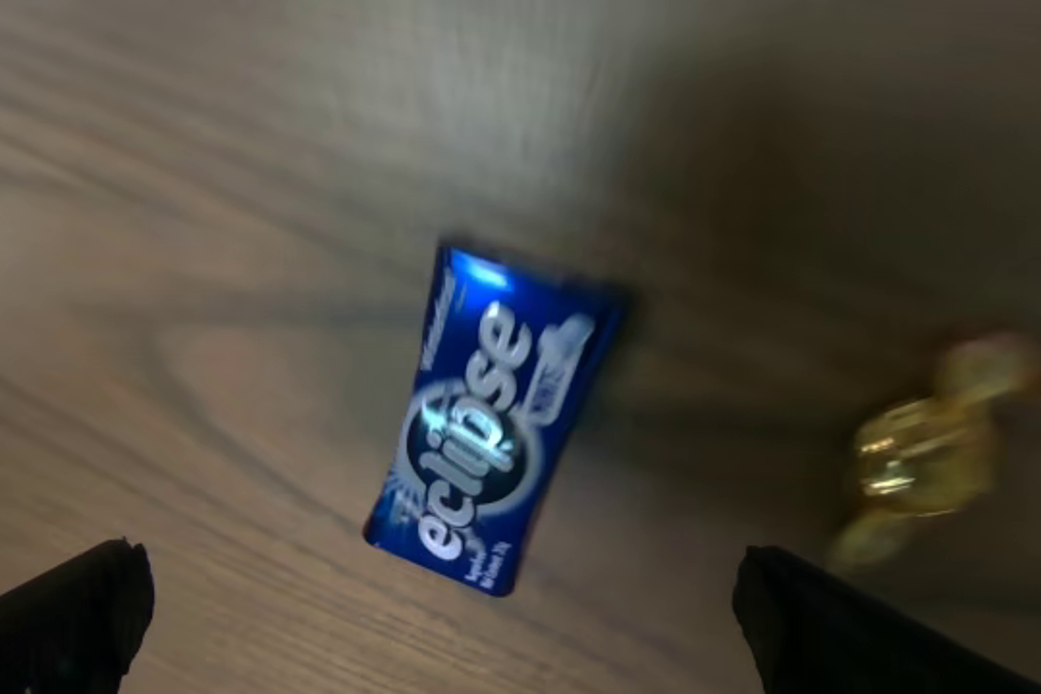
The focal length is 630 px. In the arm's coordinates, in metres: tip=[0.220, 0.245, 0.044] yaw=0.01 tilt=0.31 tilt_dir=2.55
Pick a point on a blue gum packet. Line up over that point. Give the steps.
Blue gum packet: at (496, 442)
Going straight down, the gripper lands at: (496, 447)
Gap right in the picture ≈ 0.000 m
Gap up in the picture ≈ 0.002 m
Picture right, in the arm's axes = (cos(yaw), sin(yaw)) = (cos(0.01), sin(0.01)) = (1.000, 0.010)
Picture up, in the arm's axes = (-sin(yaw), cos(yaw)) = (-0.010, 1.000)
Move = gap right × picture right + gap up × picture up = 0.000 × (1.000, 0.010) + 0.002 × (-0.010, 1.000) = (0.000, 0.002) m
New position = tip + move = (0.220, 0.245) + (0.000, 0.002) = (0.220, 0.247) m
Length of the move = √(0.000² + 0.002²) = 0.002 m
Lined up before moving (within 0.02 m)? 0.002 < 0.02, so yes
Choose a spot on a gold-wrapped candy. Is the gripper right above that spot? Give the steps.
Gold-wrapped candy: at (920, 442)
Going straight down, the gripper lands at: (496, 447)
Gap right in the picture ≈ 0.082 m
Gap up in the picture ≈ 0.006 m
Picture right, in the arm's axes = (cos(yaw), sin(yaw)) = (cos(0.01), sin(0.01)) = (1.000, 0.010)
Picture up, in the arm's axes = (-sin(yaw), cos(yaw)) = (-0.010, 1.000)
Move = gap right × picture right + gap up × picture up = 0.082 × (1.000, 0.010) + 0.006 × (-0.010, 1.000) = (0.082, 0.007) m
New position = tip + move = (0.220, 0.245) + (0.082, 0.007) = (0.302, 0.252) m
Length of the move = √(0.082² + 0.007²) = 0.082 m
Lined up (within 0.02 m)? 0.082 ≥ 0.02, so no
